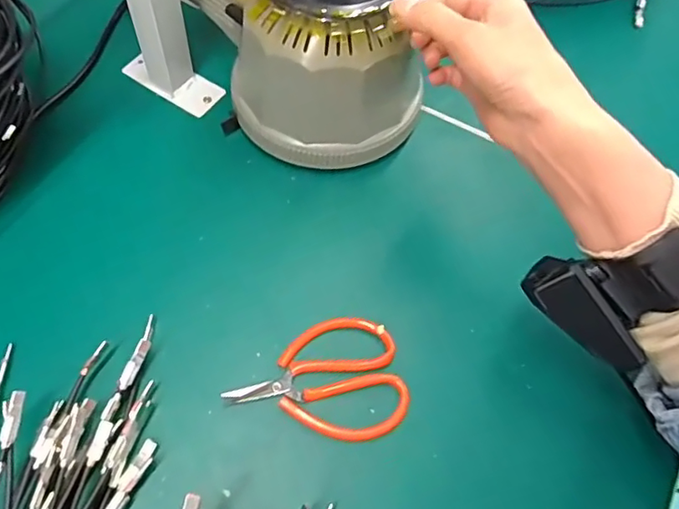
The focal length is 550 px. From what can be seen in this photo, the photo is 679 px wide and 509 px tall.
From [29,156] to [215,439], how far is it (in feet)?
0.888

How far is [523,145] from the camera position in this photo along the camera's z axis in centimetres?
32.0

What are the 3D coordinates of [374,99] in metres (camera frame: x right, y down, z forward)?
(0.024, -0.115, 0.393)

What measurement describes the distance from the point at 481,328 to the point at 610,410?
0.085 meters

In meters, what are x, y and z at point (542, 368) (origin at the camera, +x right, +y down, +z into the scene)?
(0.129, 0.070, 0.395)

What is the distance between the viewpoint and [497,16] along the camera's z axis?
0.313m

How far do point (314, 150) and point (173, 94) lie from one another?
0.151 metres

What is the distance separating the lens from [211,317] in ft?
1.288

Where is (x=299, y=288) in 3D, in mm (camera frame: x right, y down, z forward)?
(-31, 23, 409)

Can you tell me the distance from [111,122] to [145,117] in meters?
0.030

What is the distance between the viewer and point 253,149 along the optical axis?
1.470ft

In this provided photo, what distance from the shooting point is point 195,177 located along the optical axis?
0.438 metres

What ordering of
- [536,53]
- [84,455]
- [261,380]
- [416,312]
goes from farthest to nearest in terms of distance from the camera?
1. [416,312]
2. [261,380]
3. [84,455]
4. [536,53]

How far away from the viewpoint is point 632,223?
309 millimetres

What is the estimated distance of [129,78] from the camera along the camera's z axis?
0.473 metres

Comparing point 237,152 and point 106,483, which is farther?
point 237,152

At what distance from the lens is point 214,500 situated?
0.346 metres

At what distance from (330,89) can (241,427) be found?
0.759ft

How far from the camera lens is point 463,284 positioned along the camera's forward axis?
0.422 m

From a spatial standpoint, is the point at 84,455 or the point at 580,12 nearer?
the point at 84,455

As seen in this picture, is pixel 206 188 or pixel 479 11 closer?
pixel 479 11

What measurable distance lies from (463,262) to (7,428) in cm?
32.2

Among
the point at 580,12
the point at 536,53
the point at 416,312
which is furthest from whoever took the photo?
the point at 580,12
